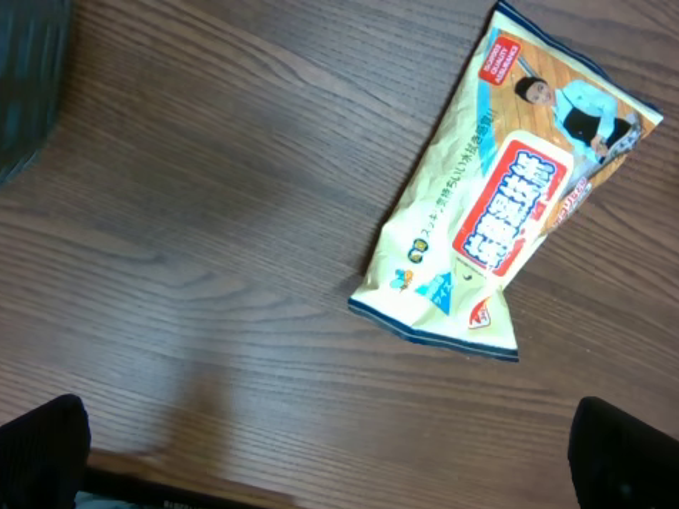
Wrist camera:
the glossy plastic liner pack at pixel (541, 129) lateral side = right
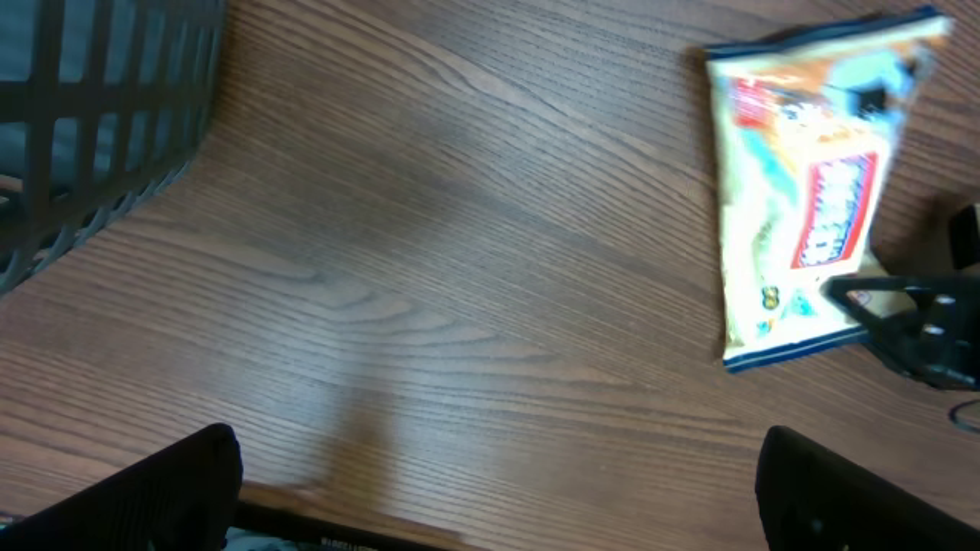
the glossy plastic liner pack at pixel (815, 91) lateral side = right
